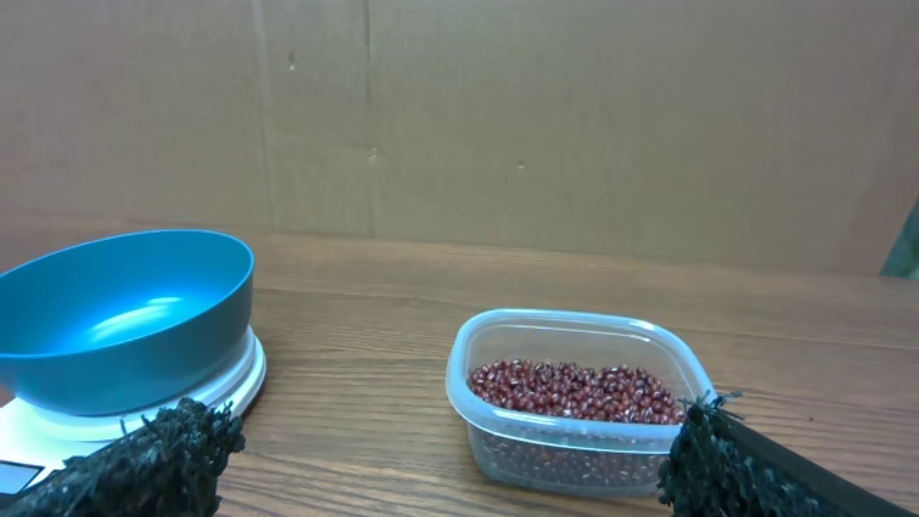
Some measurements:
The correct sideways move for the gripper to avoid the white scale at 46,437 is to the right.
In image terms, the vertical direction the white scale at 46,437 must move to reach the blue bowl at 125,309 is up.
With the camera unmoved, the horizontal direction the blue bowl at 125,309 must move in to be centred is right.
